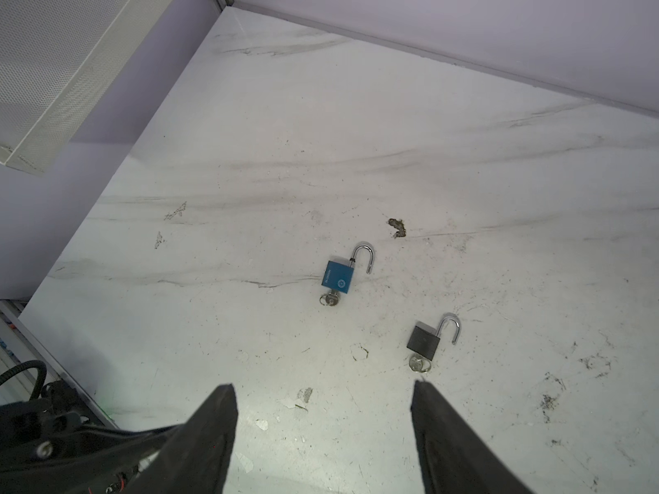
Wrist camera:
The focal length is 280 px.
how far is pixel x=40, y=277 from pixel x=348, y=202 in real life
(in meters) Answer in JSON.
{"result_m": 0.618}
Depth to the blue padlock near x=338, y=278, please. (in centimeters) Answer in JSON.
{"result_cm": 38.4}
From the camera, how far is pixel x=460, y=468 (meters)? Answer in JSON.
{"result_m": 0.066}
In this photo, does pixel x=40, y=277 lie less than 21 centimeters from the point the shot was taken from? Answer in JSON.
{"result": false}
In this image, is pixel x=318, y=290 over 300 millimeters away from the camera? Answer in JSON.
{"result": true}
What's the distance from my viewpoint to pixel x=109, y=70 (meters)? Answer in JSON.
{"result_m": 0.372}
